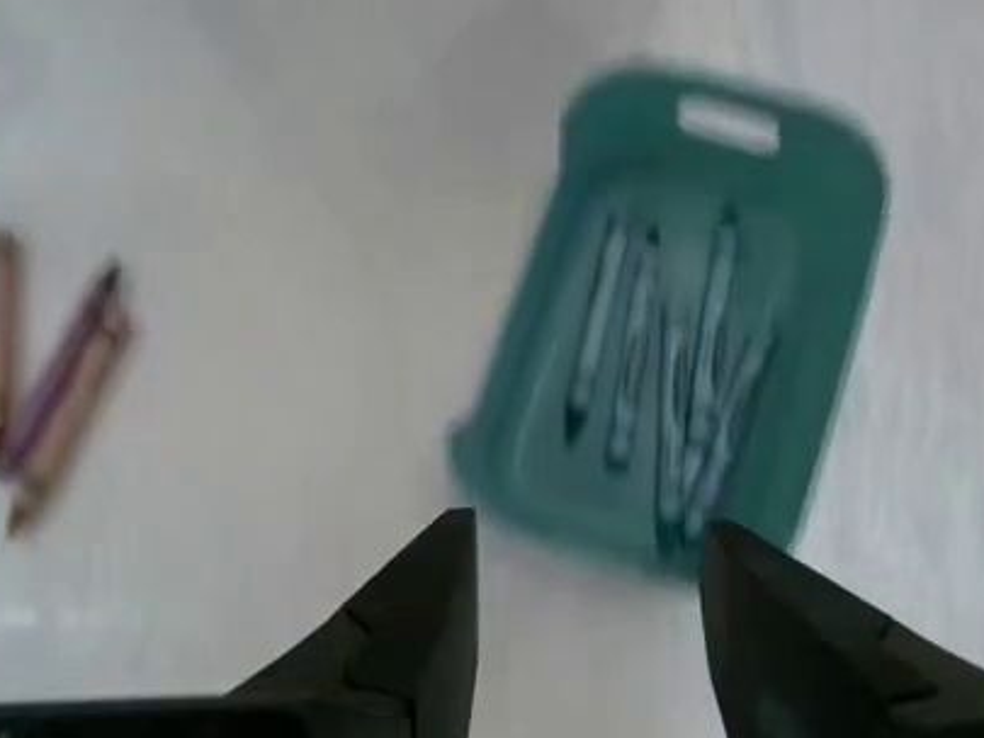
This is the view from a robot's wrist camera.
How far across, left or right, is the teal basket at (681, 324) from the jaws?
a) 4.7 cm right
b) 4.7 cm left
a
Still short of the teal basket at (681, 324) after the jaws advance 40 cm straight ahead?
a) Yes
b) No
b
